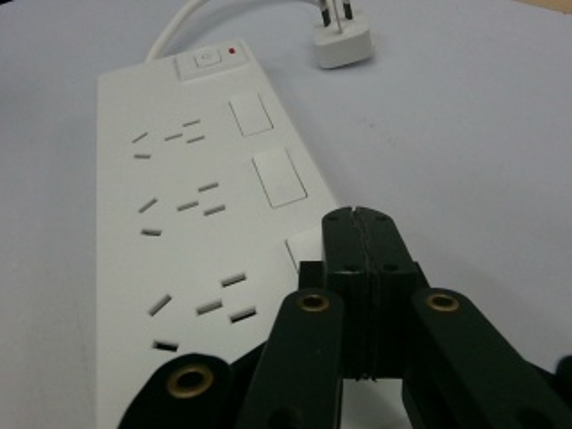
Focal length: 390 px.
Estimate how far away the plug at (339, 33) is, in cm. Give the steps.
True size ≈ 3.3 cm
Endpoints: (315, 33), (369, 33)
Size in pixels = 369 - 315 = 54 px
Distance from the camera = focal length × true size / size in pixels = 390 × 3.3 / 54 = 23.8 cm
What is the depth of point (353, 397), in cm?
8.8
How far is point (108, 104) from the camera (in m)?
0.19
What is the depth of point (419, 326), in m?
0.07
